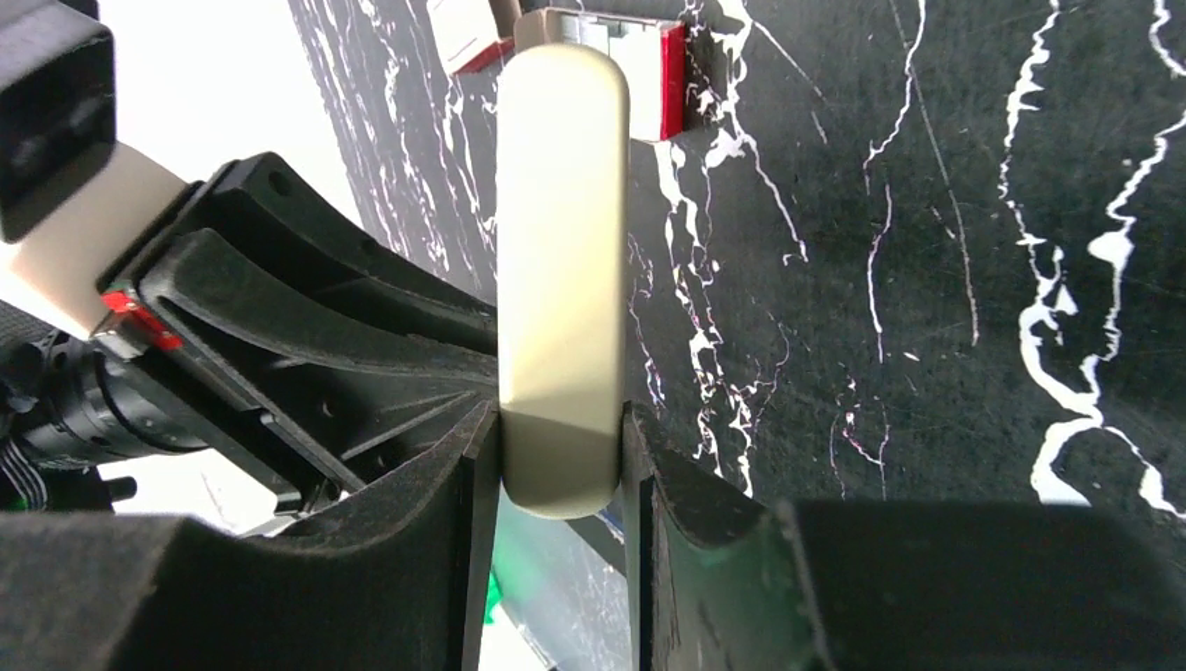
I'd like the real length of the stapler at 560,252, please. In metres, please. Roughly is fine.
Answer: 0.10 metres
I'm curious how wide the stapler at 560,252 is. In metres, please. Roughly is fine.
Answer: 0.03 metres
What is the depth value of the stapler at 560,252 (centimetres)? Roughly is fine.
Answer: 12 centimetres
